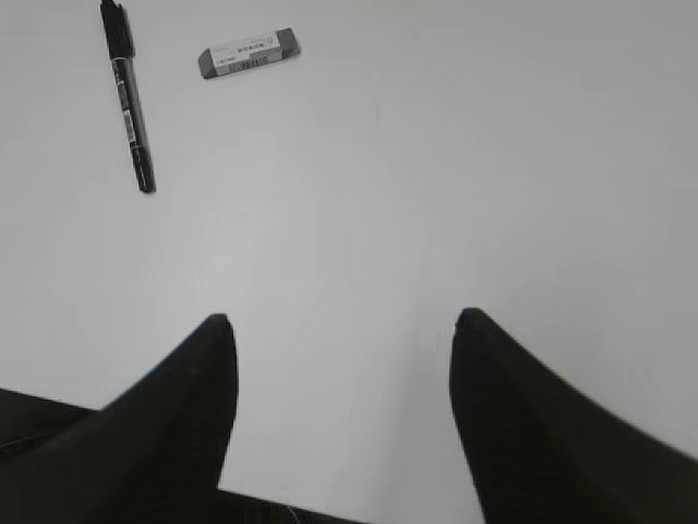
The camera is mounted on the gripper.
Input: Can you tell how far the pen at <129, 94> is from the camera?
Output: around 338mm
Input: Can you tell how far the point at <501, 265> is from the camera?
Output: around 319mm
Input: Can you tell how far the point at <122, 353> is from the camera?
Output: around 306mm
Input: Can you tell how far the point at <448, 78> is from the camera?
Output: around 350mm
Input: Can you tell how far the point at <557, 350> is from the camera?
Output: around 308mm
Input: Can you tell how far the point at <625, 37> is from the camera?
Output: around 358mm
